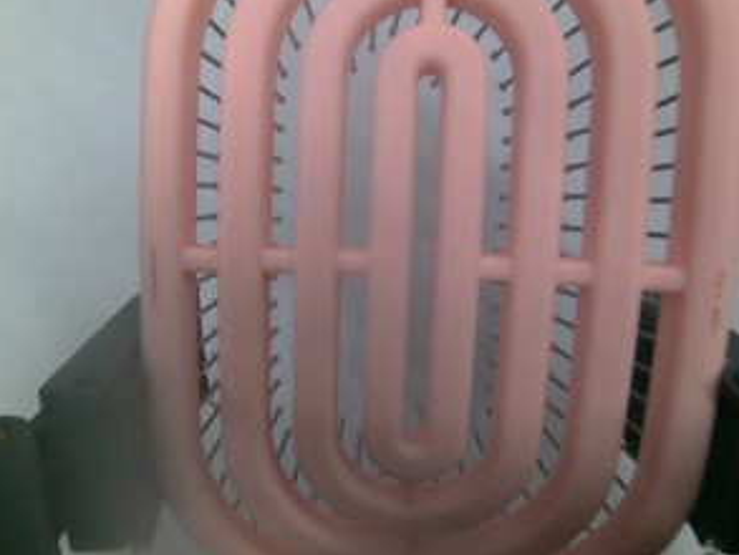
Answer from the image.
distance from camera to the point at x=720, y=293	66mm
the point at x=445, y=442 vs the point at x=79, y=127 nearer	The point at x=445, y=442
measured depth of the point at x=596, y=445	69mm
